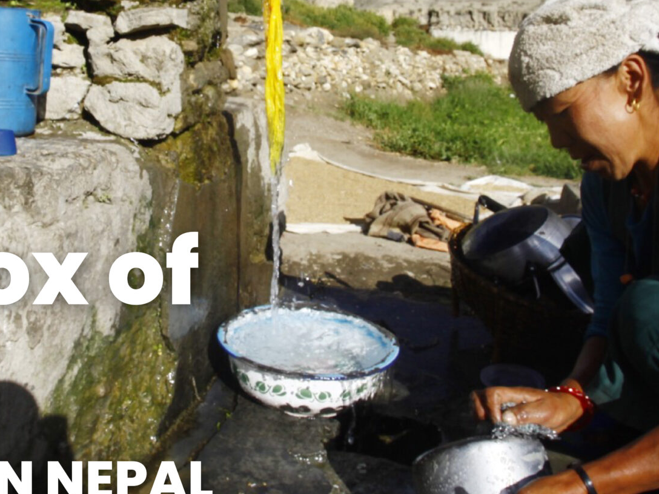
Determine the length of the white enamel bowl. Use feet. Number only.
1.0
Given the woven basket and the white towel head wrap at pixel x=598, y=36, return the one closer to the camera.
white towel head wrap
